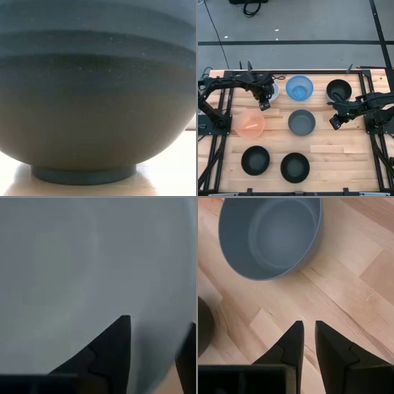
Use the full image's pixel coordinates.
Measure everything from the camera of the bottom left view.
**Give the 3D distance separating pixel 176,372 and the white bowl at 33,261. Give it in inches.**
4.5

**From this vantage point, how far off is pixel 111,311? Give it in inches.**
5.8

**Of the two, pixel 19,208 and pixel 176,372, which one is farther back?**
pixel 176,372

